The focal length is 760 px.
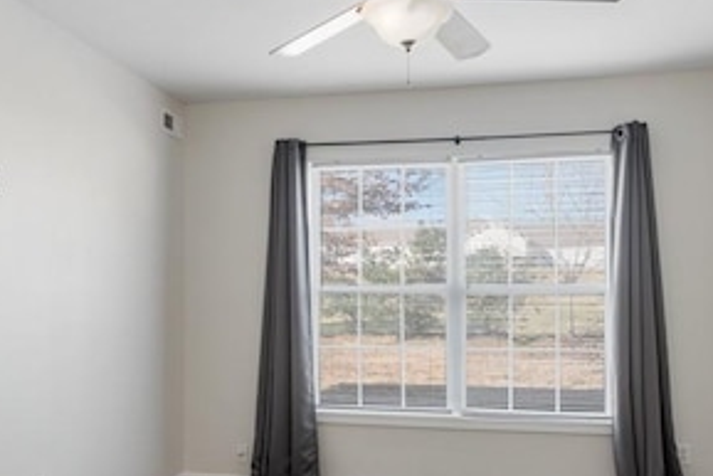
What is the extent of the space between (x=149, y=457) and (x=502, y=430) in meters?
2.08

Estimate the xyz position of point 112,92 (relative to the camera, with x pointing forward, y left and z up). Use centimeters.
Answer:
(399, 129, 75)

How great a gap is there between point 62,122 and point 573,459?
3.29 metres

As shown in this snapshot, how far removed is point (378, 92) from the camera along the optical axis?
4741 mm

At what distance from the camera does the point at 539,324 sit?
14.8 ft

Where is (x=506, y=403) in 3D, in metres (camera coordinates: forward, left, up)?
(4.51, -0.89, -0.99)

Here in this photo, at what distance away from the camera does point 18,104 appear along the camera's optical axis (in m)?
3.20

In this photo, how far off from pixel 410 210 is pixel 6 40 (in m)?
2.48

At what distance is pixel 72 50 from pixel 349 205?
190cm

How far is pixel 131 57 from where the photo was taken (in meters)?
3.98

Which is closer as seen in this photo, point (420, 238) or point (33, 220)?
point (33, 220)

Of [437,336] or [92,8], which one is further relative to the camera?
[437,336]

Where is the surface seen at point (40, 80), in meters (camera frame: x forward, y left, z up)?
(3.36, 1.40, 0.69)

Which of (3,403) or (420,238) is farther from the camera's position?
(420,238)

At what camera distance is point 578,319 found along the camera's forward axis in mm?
4489

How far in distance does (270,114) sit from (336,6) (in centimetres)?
156

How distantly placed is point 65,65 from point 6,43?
0.43 m

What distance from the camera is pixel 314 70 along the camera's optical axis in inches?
167

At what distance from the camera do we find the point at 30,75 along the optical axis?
3.29m

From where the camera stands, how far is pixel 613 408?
170 inches

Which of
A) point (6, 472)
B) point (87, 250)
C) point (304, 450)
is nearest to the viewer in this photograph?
point (6, 472)

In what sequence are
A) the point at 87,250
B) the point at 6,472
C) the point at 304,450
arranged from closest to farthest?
the point at 6,472, the point at 87,250, the point at 304,450

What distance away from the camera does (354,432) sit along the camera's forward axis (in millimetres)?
4612
